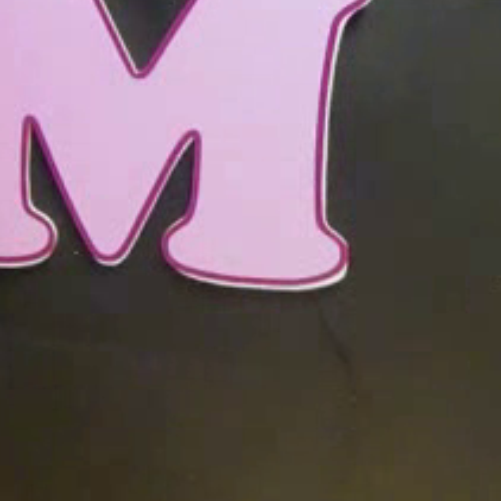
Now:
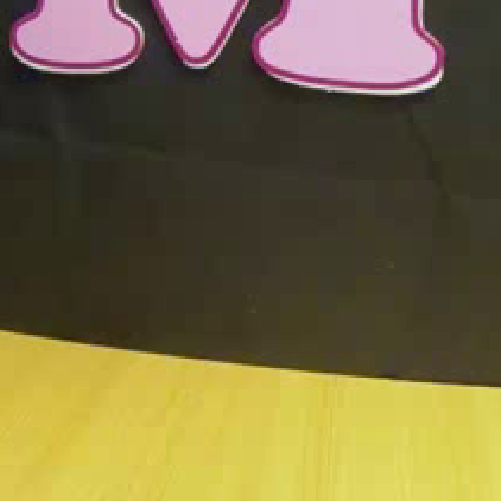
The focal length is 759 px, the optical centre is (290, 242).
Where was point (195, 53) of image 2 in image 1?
[107, 250]
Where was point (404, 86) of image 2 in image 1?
[310, 281]
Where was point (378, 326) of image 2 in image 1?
[295, 497]
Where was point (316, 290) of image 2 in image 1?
[233, 466]
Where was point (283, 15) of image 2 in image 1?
[191, 213]
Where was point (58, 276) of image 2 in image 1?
out of view
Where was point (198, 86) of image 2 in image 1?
[110, 282]
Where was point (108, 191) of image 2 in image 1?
[26, 374]
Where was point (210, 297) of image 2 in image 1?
[129, 473]
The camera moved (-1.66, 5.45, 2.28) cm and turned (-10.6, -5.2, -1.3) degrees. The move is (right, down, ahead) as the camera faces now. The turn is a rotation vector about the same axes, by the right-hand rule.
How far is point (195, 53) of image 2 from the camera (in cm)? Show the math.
Match in image 1: (107, 250)
Lens distortion: too large to triangulate
Depth ≈ 53.8 cm
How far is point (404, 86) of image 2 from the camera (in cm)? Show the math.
Match in image 1: (310, 281)
Lens distortion: too large to triangulate
Depth ≈ 54.3 cm
